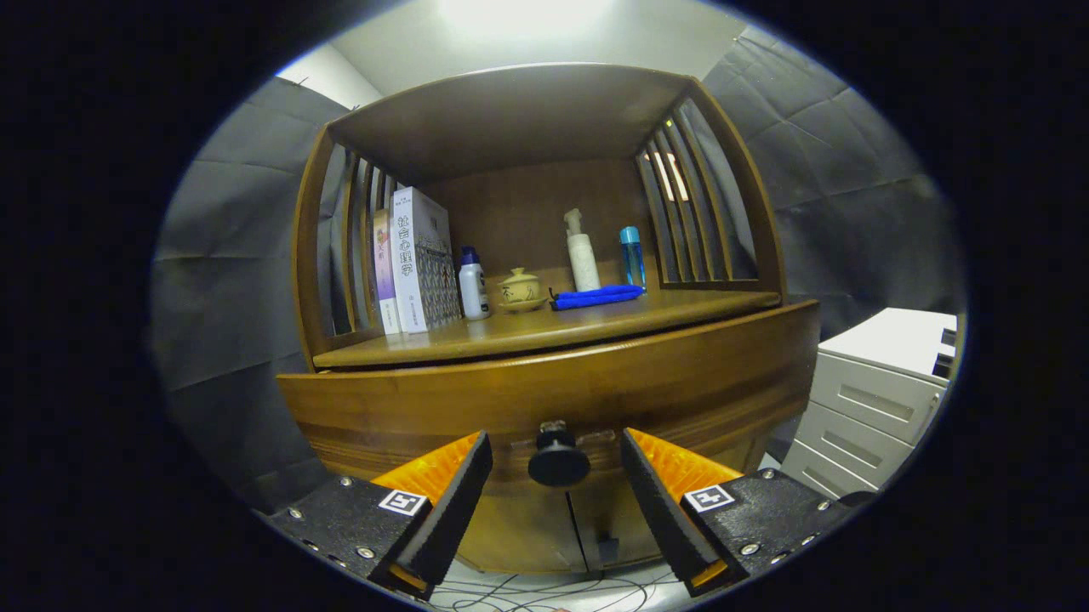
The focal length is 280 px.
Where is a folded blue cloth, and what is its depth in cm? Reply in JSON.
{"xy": [597, 296], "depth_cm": 40.2}
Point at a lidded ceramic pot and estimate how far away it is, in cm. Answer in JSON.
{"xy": [521, 289], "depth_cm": 43.4}
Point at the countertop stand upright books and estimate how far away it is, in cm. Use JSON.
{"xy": [413, 259], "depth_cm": 34.1}
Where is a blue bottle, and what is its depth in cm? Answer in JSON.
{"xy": [632, 255], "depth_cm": 45.7}
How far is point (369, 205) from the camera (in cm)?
34.9
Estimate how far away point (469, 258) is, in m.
0.426
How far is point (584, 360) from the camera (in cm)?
16.7
